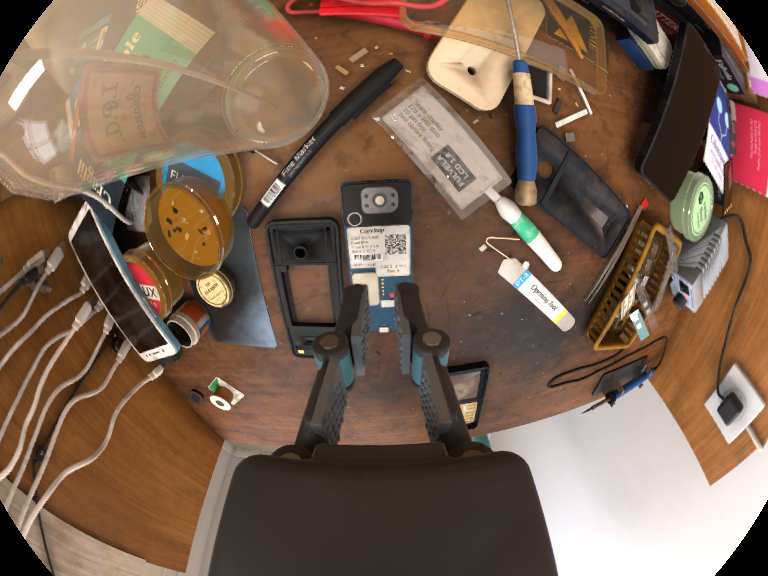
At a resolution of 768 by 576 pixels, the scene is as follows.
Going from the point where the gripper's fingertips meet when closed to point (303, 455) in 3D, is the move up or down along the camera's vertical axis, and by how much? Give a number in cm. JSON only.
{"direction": "down", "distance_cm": 3.0}

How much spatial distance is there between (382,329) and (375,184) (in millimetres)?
109

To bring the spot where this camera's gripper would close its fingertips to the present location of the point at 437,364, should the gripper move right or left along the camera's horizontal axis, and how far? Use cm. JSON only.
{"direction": "right", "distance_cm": 2.0}

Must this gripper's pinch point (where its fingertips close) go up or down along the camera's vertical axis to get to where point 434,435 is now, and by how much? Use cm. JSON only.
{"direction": "down", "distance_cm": 3.3}

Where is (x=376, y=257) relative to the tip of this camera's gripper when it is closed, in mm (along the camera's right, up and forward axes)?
(-4, 35, 38)

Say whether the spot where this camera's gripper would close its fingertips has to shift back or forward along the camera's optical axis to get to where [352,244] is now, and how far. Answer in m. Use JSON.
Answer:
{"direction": "forward", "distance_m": 0.033}

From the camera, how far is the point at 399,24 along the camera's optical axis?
9.4 cm

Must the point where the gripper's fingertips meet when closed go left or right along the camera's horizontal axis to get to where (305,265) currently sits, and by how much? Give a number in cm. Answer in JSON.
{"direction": "left", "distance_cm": 5.4}

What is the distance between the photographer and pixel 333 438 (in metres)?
0.079

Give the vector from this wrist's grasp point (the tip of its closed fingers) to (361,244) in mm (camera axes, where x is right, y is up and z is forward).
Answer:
(-13, 43, 33)

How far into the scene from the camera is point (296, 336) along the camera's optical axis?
0.206 m

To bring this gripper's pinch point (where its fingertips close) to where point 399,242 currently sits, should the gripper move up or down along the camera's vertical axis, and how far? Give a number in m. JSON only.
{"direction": "up", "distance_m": 0.044}

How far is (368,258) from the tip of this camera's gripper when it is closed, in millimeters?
53

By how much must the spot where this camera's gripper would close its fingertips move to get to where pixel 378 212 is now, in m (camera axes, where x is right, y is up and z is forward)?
(-0.002, 0.061, 0.021)

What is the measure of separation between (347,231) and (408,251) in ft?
0.137

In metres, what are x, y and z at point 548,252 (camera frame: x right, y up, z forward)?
(0.120, 0.026, 0.166)

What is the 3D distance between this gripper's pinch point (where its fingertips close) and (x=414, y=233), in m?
0.064

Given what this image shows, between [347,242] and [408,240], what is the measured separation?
0.040 m

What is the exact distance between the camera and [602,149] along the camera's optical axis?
130 mm

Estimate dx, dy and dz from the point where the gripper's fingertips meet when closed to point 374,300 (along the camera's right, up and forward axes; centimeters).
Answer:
(-0.6, 0.6, 5.5)
